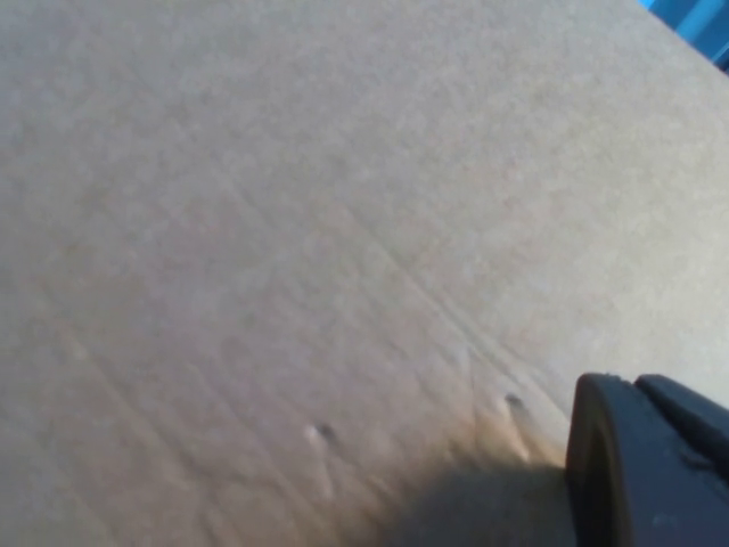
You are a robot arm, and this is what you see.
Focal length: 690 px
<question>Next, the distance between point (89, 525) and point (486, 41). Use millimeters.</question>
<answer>138 millimeters.</answer>
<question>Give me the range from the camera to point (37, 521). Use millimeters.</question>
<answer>87 millimeters.</answer>
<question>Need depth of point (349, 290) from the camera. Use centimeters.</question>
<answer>12 centimeters.</answer>
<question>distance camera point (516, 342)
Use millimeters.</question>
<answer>125 millimeters.</answer>
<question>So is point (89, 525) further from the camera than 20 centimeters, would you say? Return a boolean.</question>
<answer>False</answer>
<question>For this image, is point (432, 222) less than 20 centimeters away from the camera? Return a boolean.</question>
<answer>True</answer>
